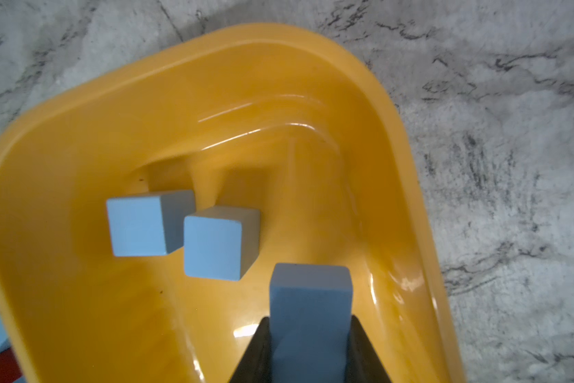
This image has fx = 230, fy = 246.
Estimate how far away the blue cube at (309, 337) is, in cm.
8.2
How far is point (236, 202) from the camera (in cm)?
14.3
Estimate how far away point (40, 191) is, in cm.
9.8
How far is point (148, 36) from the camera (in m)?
0.141
